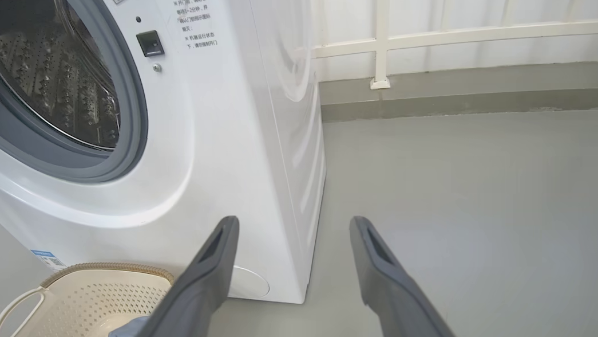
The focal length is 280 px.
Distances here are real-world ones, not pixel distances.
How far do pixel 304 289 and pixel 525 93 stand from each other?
0.905 metres

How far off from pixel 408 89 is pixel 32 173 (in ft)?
3.393

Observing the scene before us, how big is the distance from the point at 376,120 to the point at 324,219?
0.514 m

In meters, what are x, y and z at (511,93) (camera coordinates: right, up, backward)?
(0.653, 0.229, -0.889)

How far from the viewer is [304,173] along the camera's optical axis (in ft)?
1.578

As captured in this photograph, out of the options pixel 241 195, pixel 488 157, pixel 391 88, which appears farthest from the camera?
pixel 391 88

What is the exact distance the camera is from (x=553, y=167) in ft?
2.275

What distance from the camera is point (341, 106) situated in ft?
3.283

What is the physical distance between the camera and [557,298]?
443mm

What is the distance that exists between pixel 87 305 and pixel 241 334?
30.6 centimetres

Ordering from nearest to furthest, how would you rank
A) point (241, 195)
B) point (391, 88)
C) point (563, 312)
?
1. point (241, 195)
2. point (563, 312)
3. point (391, 88)

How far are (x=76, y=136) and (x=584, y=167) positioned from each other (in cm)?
108.2

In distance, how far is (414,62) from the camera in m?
1.083

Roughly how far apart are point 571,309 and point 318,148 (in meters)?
0.513

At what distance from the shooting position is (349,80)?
44.47 inches

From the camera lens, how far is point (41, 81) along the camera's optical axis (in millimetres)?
485

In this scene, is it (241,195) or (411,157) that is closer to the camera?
(241,195)

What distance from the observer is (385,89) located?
103.7cm

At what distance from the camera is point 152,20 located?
0.248 metres

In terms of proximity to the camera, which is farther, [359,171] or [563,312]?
[359,171]

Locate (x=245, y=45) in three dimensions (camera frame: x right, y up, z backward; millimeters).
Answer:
(-47, 107, -248)

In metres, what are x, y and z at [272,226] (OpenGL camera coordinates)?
(-0.035, -0.075, -0.362)

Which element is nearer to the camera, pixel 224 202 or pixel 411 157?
pixel 224 202
